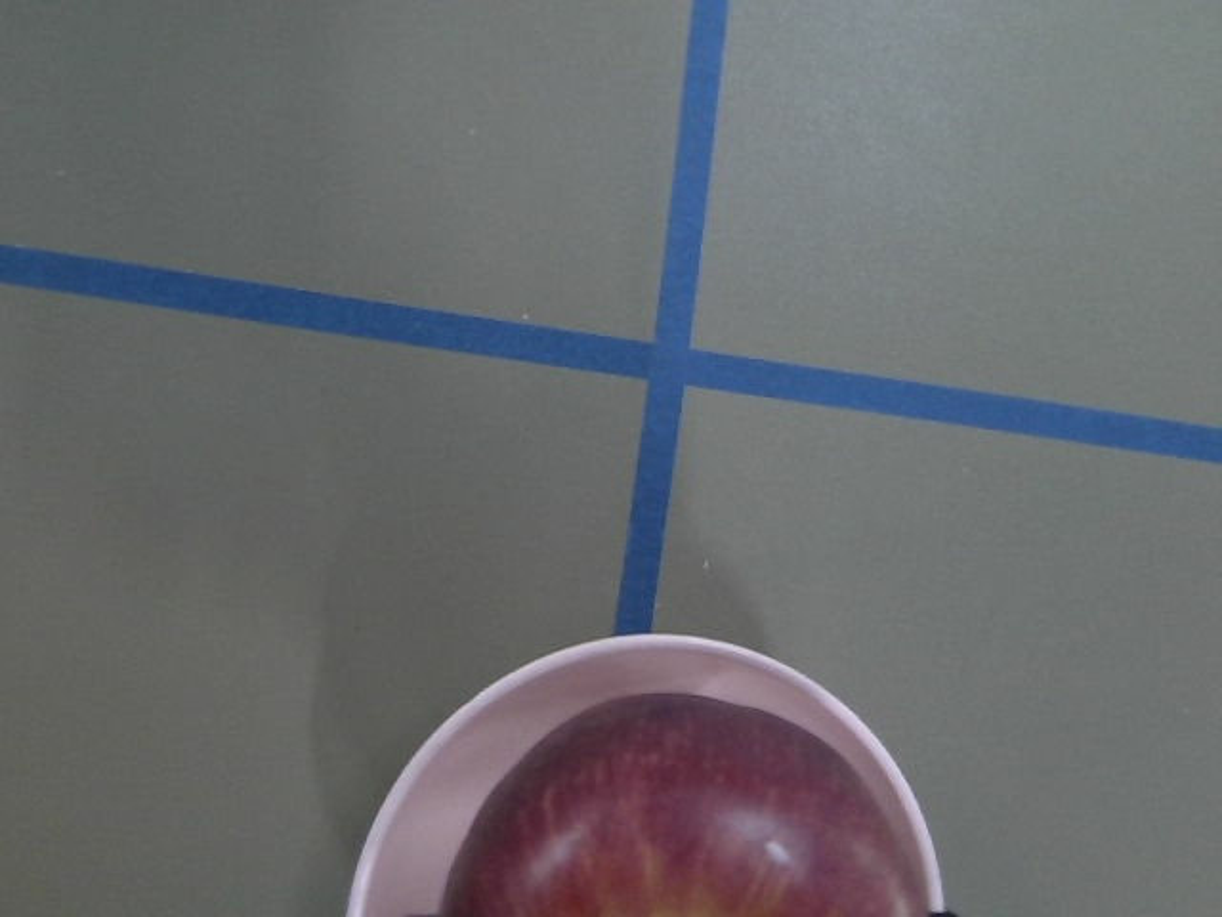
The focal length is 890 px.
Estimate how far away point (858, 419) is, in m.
0.24
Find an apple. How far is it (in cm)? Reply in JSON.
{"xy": [659, 803], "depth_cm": 17.0}
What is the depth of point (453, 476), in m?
0.23
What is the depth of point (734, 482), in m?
0.24
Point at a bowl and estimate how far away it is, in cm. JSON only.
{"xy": [464, 744], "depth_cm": 19.8}
